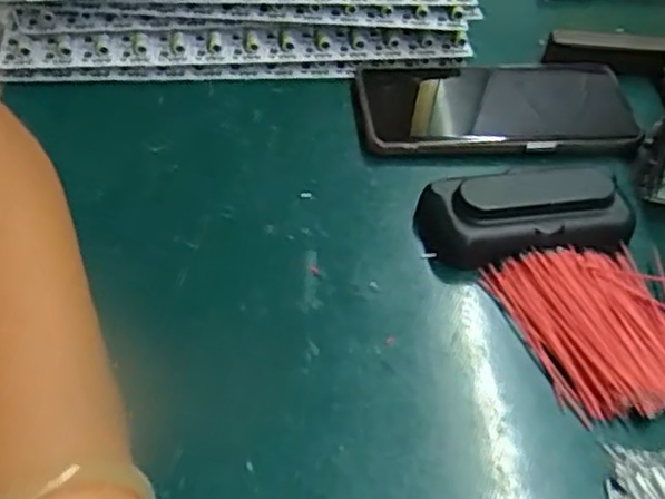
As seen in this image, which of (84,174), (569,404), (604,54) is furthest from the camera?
(604,54)

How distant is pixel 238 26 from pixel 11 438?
1.026ft

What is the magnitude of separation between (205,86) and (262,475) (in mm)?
255

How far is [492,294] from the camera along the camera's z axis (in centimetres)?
37.7

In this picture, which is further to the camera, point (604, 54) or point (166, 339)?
point (604, 54)

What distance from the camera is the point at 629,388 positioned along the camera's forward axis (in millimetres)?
331

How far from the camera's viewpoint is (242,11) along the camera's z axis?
18.41 inches

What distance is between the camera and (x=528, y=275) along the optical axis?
1.237 feet

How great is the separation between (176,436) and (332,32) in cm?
27.4

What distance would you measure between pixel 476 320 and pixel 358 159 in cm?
12.2

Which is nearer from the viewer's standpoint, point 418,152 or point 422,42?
point 418,152

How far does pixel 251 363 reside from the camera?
340 millimetres

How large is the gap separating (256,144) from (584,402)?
0.726 ft

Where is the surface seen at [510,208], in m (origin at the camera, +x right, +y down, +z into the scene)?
(0.088, -0.020, 0.381)

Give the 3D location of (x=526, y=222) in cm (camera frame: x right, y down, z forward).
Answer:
(9.6, -1.4, 38.2)

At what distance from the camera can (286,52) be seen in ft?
1.560

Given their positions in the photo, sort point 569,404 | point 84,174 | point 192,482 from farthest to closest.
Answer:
point 84,174 > point 569,404 > point 192,482

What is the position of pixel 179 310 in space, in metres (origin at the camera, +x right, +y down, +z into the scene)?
(-0.071, 0.028, 0.355)

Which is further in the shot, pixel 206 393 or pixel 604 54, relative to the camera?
pixel 604 54

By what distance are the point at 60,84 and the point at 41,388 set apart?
25.6cm

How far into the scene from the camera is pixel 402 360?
34.9 centimetres

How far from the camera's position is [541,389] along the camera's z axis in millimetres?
344

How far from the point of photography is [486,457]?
316 mm
